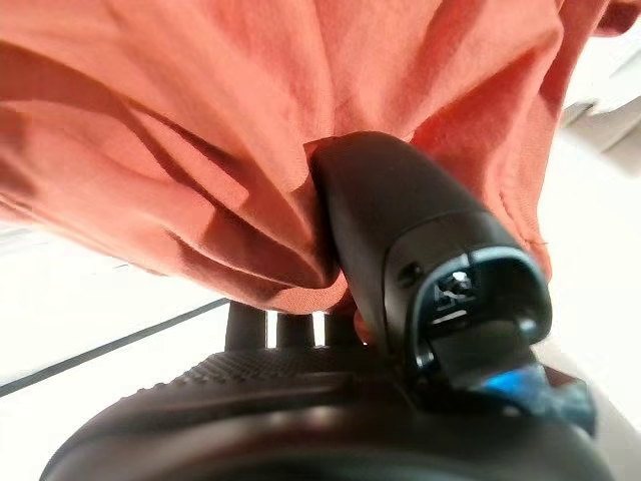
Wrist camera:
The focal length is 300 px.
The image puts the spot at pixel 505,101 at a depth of one hundred nine millimetres.
